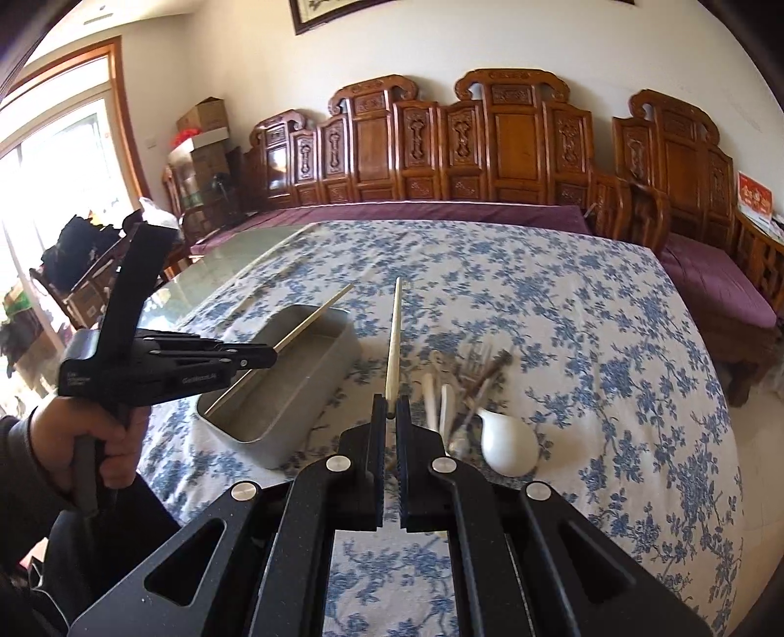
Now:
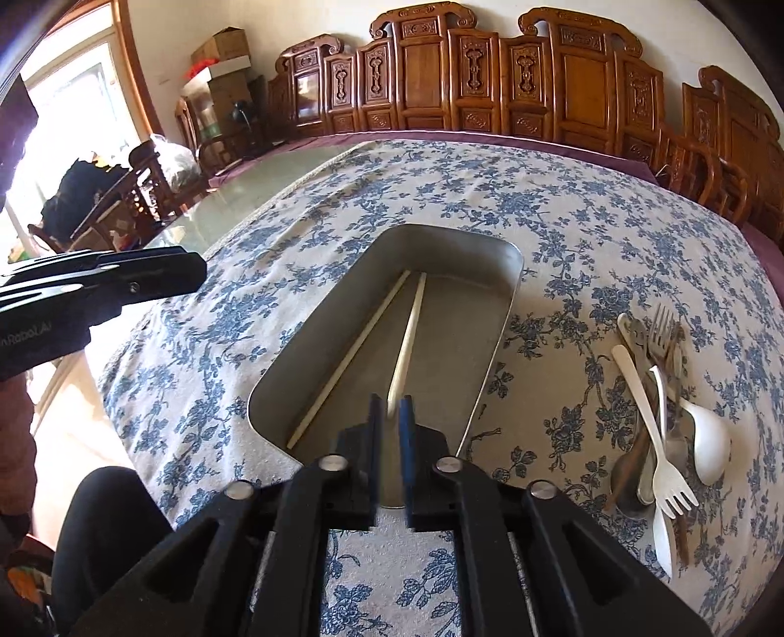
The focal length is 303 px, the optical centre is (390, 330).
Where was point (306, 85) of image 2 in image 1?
[276, 158]
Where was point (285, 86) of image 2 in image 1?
[258, 159]
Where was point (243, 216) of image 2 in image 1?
[212, 291]
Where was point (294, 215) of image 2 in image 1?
[245, 293]
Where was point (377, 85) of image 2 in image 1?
[335, 160]
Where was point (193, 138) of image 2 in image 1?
[178, 206]
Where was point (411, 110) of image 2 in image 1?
[364, 183]
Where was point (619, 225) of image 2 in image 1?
[486, 278]
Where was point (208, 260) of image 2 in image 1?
[186, 325]
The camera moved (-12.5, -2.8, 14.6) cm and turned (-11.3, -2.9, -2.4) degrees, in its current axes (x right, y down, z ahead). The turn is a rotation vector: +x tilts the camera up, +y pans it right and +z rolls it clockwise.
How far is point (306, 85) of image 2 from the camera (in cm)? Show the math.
Same point in image 1: (276, 158)
Lens distortion: too large to triangulate
Estimated depth: about 125.0 cm
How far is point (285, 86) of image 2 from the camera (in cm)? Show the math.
Same point in image 1: (258, 159)
Lens distortion: too large to triangulate
Estimated depth: about 130.2 cm
